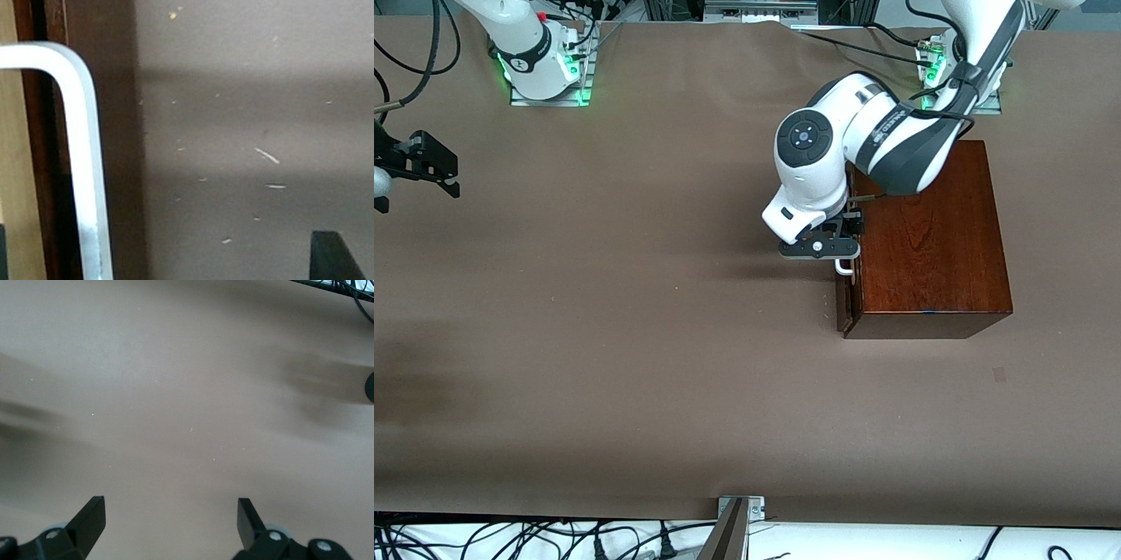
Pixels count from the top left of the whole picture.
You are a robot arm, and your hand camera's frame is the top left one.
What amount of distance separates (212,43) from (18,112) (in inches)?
6.48

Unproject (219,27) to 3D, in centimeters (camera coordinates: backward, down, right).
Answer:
(-31.0, -6.8, 1.9)

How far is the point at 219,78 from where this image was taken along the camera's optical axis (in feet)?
1.05

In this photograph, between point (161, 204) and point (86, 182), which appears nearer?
point (86, 182)

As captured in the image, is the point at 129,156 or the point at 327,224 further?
the point at 327,224

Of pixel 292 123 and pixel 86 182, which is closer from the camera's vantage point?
pixel 86 182

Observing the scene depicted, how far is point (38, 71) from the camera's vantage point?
0.18m

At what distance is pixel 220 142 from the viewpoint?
0.33m

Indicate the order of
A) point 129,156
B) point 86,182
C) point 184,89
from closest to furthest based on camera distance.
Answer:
point 86,182
point 129,156
point 184,89

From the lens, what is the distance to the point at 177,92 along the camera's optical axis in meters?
0.33

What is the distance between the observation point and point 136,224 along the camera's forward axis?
320 mm

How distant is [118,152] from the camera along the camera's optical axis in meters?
0.28

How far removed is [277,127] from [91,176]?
6.68 inches

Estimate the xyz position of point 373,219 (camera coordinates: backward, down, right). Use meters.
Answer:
(-0.332, 0.047, 0.114)

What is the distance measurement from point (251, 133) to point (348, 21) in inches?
3.46

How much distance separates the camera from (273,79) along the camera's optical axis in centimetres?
31.4

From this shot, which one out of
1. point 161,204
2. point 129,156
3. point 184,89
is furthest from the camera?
point 161,204

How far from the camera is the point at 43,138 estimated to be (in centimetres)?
19.2

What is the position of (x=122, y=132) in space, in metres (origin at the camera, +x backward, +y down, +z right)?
(-0.290, -0.005, -0.036)

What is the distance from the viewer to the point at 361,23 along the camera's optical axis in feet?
0.97

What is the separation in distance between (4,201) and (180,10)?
180mm

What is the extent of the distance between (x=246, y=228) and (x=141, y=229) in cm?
6.8

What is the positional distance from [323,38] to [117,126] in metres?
0.13
